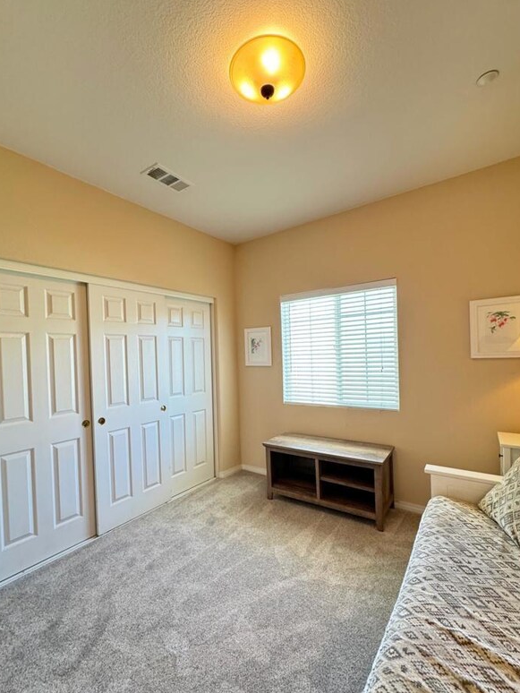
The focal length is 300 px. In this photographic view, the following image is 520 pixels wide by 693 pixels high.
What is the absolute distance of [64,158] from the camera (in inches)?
84.1

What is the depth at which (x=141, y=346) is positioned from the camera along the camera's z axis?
9.23 feet

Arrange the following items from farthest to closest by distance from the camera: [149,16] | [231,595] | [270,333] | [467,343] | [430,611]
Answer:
1. [270,333]
2. [467,343]
3. [231,595]
4. [149,16]
5. [430,611]

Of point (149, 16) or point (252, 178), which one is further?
point (252, 178)

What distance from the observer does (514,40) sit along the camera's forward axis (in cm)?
147

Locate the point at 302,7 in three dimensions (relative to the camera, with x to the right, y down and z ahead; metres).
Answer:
(0.17, -1.36, 1.30)

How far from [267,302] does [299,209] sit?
105 cm

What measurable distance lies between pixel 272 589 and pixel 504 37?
3.07 m

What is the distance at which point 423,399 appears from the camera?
8.73ft

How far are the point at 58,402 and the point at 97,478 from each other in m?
0.70

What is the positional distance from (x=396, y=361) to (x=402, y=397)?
13.0 inches

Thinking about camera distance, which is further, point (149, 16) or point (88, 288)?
point (88, 288)

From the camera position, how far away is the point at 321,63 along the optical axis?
59.9 inches

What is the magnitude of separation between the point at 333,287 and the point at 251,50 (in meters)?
2.03

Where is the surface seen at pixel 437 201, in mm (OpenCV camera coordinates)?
(1476, -1193, 2624)

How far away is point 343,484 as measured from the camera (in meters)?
2.60

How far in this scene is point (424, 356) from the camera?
8.72 ft

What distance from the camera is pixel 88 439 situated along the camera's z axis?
2.38m

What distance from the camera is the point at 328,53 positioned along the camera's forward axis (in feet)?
4.85

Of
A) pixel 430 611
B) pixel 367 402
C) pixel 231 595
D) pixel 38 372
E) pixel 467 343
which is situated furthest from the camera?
pixel 367 402

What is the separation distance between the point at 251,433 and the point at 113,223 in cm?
268

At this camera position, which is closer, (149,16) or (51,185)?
(149,16)

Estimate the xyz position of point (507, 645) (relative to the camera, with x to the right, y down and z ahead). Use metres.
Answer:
(0.77, 0.94, 0.92)
